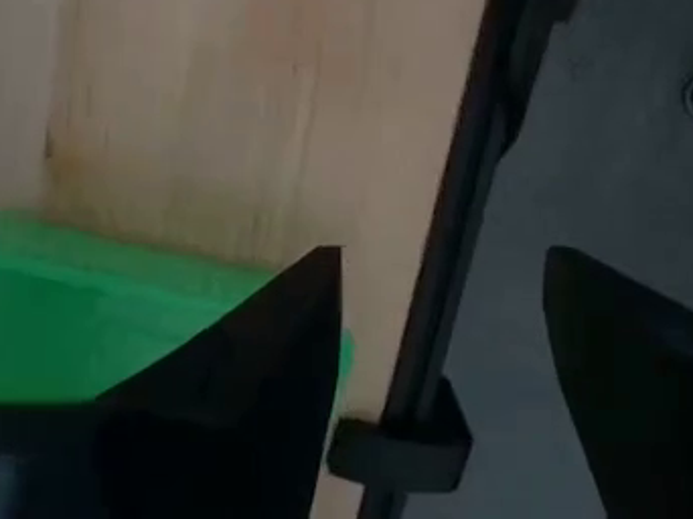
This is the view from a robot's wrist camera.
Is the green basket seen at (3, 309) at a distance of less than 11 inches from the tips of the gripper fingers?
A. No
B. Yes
B

